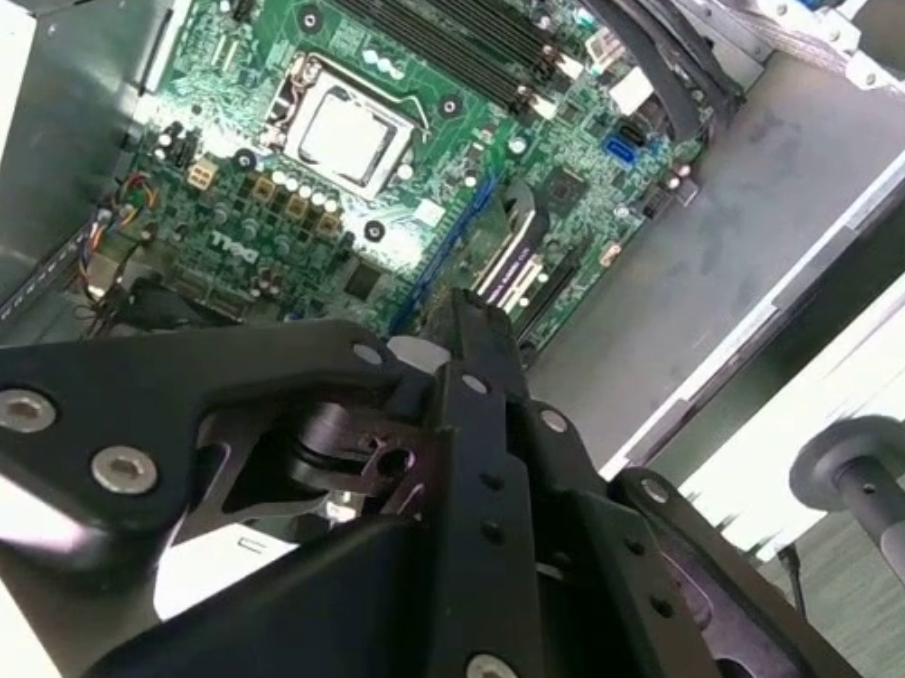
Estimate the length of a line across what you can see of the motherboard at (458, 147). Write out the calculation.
Physical size ≈ 26.7 cm
Endpoints: (147, 113), (687, 173)
Size in pixels = √((687 - 147)² + (173 - 113)²) = 543 px
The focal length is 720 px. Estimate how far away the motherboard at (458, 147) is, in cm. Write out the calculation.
Distance from the camera = focal length × physical size / size in pixels = 720 × 26.7 / 543 = 35.4 cm
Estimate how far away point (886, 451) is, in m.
0.47
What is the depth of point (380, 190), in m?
0.36
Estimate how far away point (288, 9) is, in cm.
32.1
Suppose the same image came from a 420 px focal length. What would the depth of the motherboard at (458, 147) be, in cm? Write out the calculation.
Distance from the camera = focal length × physical size / size in pixels = 420 × 26.7 / 543 = 20.7 cm
